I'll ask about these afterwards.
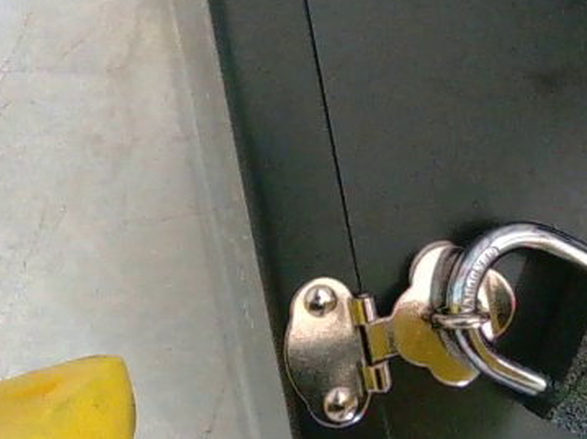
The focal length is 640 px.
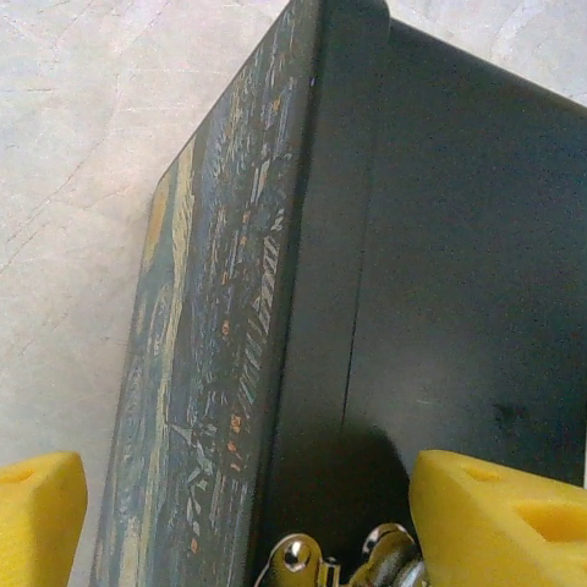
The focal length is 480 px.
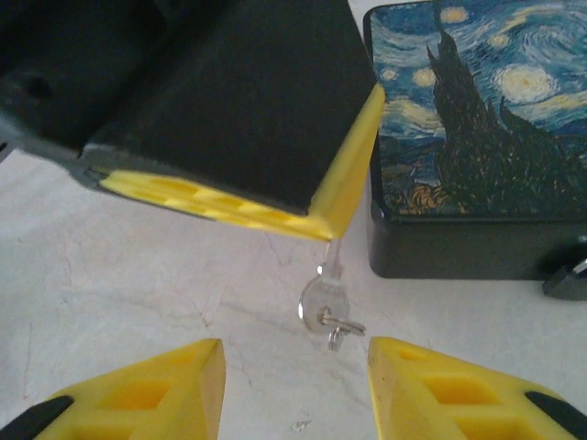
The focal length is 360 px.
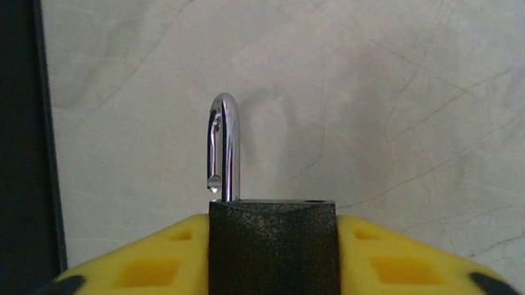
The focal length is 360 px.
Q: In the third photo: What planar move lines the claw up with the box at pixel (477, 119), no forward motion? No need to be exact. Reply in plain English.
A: 100 millimetres to the right and 36 millimetres up in the end effector's frame.
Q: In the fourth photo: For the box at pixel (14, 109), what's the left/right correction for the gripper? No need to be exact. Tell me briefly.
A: 115 millimetres to the left or so.
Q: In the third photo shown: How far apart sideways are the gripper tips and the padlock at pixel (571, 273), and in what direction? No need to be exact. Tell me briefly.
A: About 151 millimetres to the right.
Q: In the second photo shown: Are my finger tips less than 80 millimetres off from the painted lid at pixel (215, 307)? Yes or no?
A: Yes.
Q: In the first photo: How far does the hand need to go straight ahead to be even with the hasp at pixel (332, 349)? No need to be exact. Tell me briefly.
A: Estimated 9 millimetres.
